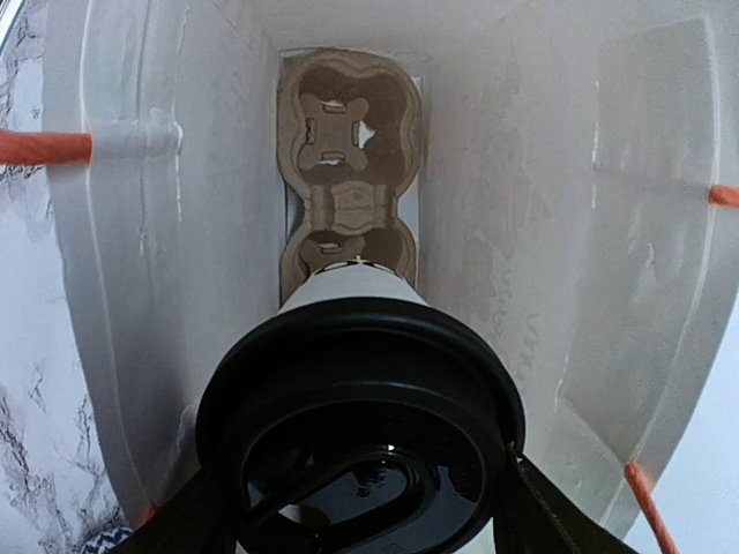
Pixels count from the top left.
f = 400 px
- Estimate the distance that separates the spot at 106,51 and the spot at 79,379. Report lengths in cm. Return JSON.
- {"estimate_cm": 21}
- camera to the spot at 31,426 distance pls
Report lengths in cm. Return JSON.
- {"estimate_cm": 18}
- What depth does the camera see the spot at 79,379 at? Report lengths in cm. Return JSON.
- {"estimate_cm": 21}
- How far off is the spot at 149,470 from the spot at 31,426? Report lengths in cm. Return JSON.
- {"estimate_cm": 10}
- Ranking the spot at 106,51 and the spot at 358,521 by distance from the camera, which comes out farther? Return JSON.
- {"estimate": "spot at 106,51"}
- In this picture, how far from the camera is the spot at 149,470? Report lengths in cm. Return JSON.
- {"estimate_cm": 25}
